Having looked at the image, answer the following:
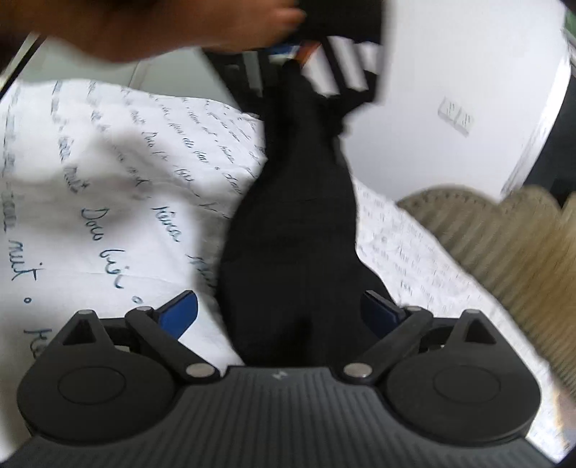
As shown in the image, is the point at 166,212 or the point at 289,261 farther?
the point at 166,212

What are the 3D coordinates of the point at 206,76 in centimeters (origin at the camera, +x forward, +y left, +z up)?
(85.0, 26.3, 56.2)

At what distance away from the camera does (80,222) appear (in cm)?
16.9

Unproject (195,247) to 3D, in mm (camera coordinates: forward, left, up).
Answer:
(226, 72, -16)

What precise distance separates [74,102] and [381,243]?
595 mm

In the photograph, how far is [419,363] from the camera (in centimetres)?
5.5

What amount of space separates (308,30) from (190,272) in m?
0.188

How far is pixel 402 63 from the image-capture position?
3.200 feet

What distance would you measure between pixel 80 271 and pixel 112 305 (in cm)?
3.3

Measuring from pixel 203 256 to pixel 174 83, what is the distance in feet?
2.656

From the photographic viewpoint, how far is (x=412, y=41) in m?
0.917

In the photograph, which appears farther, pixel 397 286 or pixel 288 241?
pixel 397 286

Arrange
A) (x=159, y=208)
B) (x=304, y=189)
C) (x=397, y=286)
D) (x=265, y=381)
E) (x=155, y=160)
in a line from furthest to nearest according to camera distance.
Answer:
(x=397, y=286), (x=155, y=160), (x=159, y=208), (x=304, y=189), (x=265, y=381)

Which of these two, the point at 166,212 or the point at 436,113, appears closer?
the point at 166,212

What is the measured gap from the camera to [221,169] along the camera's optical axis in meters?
0.377

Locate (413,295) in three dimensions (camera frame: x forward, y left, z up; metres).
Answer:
(0.377, -0.212, -0.104)

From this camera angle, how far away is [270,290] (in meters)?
0.185

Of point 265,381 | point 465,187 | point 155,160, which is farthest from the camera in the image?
point 465,187

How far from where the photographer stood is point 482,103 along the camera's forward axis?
0.835 m

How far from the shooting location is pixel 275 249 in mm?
192

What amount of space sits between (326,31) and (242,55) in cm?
5.9

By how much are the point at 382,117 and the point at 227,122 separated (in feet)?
2.766

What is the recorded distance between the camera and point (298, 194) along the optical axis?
191 mm
